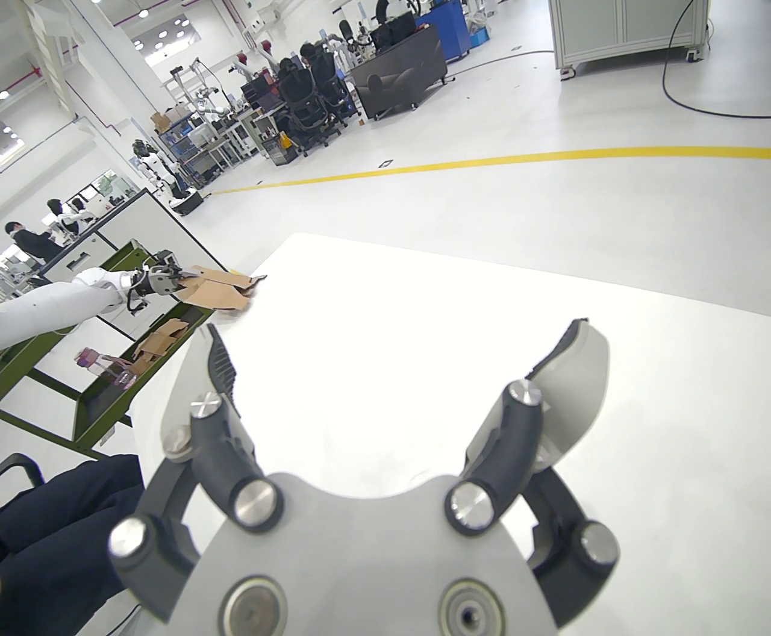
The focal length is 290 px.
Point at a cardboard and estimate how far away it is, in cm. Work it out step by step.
Pixel: (212, 290)
Edge pixels: (181, 283), (248, 294)
Span in the image = sqrt((248 - 181)^2 + (294 - 283)^2) = 68 px
Real span ≈ 16.3 cm
Distance from the camera = focal length * real span / span in the image = 290 * 16.3 / 68 = 69.5 cm
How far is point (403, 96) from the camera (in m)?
3.562
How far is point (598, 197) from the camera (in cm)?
124.6
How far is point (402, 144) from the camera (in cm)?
282.9
